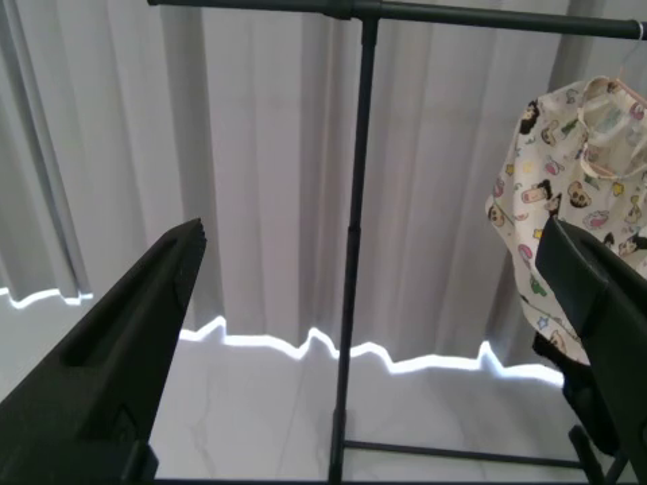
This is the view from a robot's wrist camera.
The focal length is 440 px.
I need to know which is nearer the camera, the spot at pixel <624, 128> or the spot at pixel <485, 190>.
It looks like the spot at pixel <624, 128> is nearer.
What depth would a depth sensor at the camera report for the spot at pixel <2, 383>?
That's 137 cm.
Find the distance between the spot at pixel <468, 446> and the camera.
It's about 127 cm away.
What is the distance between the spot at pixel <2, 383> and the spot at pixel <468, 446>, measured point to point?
It comes to 142 cm.
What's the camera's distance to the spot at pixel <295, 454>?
Its depth is about 122 cm.
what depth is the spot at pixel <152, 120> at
Maybe 123 cm.
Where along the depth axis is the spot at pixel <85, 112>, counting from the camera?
Somewhere near 126 cm.
